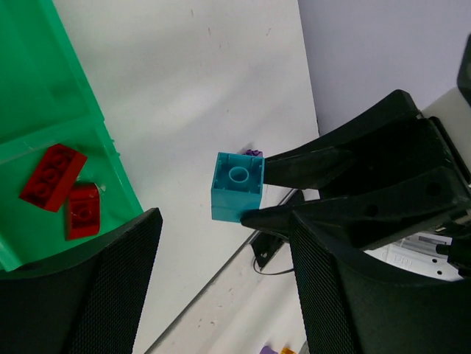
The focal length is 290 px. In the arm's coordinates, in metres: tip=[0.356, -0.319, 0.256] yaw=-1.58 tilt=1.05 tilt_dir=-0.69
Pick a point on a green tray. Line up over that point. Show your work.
Green tray: at (49, 107)
Where the gripper would land: (76, 174)
Gap right in the image ≈ -0.013 m
Gap up in the image ≈ 0.068 m
Image right, in the arm's axes = (cos(yaw), sin(yaw)) = (cos(-1.58), sin(-1.58)) = (-0.009, -1.000)
Image up, in the arm's axes = (-sin(yaw), cos(yaw)) = (1.000, -0.009)
Move = gap right × image right + gap up × image up = -0.013 × (-0.009, -1.000) + 0.068 × (1.000, -0.009) = (0.068, 0.012) m
New position = tip + move = (0.356, -0.319) + (0.068, 0.012) = (0.424, -0.307) m
Length of the move = √(0.068² + 0.012²) = 0.069 m
Lined up to begin with (within 0.02 m)? 0.069 ≥ 0.02, so no
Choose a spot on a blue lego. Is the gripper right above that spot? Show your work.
Blue lego: at (238, 181)
Where the gripper would land: (76, 174)
Gap right in the image ≈ 0.037 m
Gap up in the image ≈ 0.010 m, after correcting for the viewing angle (in raw pixels, the point is below the landing spot)
Image right, in the arm's axes = (cos(yaw), sin(yaw)) = (cos(-1.58), sin(-1.58)) = (-0.009, -1.000)
Image up, in the arm's axes = (-sin(yaw), cos(yaw)) = (1.000, -0.009)
Move = gap right × image right + gap up × image up = 0.037 × (-0.009, -1.000) + 0.010 × (1.000, -0.009) = (0.010, -0.037) m
New position = tip + move = (0.356, -0.319) + (0.010, -0.037) = (0.366, -0.356) m
Length of the move = √(0.010² + (-0.037)²) = 0.038 m
Lined up (within 0.02 m)? 0.038 ≥ 0.02, so no
